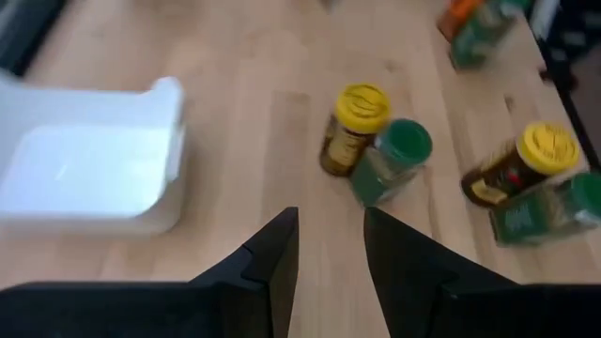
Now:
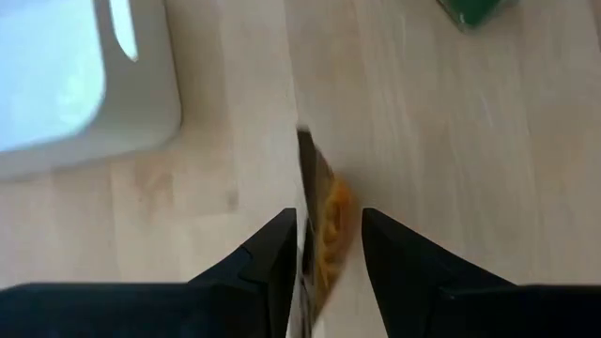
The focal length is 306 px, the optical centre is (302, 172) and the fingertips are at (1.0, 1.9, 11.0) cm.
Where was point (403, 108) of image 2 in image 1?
[323, 244]
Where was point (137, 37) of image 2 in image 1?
[179, 167]
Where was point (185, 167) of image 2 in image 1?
[169, 253]
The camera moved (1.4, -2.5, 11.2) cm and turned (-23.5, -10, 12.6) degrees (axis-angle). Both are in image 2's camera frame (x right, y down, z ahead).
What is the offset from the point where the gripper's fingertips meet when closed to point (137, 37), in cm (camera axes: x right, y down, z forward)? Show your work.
Match in image 1: (179, 167)
Lens distortion: small
Without the rotation = (179, 167) rotated by (23.5, 10, -12.6) degrees = (219, 61)
Shift in x = 219 - 137 = 82 px
Pixels from centre = 219 - 302 = -83 px
Depth = (focal length * move right - pixels from centre * move ahead) / shift = (306 * 1.4 - (-83) * 11.2) / 82 = (428.4 - (-929.6)) / 82 = 1358 / 82 = 16.6 cm
Right of the camera ≈ -9.1 cm
Down from the camera ≈ -7.4 cm
From the fingertips = (right, down, depth) - fingertips = (-9.1, -7.4, 16.6) - (1.0, 1.9, 11.0) = (-10.1, -9.3, 5.6) cm
If I closed now, would that point be between the fingertips? no
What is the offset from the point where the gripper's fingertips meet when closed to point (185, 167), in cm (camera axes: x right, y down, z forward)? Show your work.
Match in image 1: (169, 253)
Lens distortion: small
Without the rotation = (169, 253) rotated by (23.5, 10, -12.6) degrees = (238, 144)
Shift in x = 238 - 185 = 53 px
Pixels from centre = 238 - 302 = -64 px
Depth = (focal length * move right - pixels from centre * move ahead) / shift = (306 * 1.4 - (-64) * 11.2) / 53 = (428.4 - (-716.8)) / 53 = 1145.2 / 53 = 21.6 cm
Right of the camera = (x - centre x) * depth / focal length = (185 - 302) * 21.6 / 306 = -8.3 cm
Down from the camera = (y - centre y) * depth / focal length = (167 - 172) * 21.6 / 306 = -0.4 cm
From the fingertips = (right, down, depth) - fingertips = (-8.3, -0.4, 21.6) - (1.0, 1.9, 11.0) = (-9.3, -2.3, 10.6) cm
If I closed now, would that point be between the fingertips? no
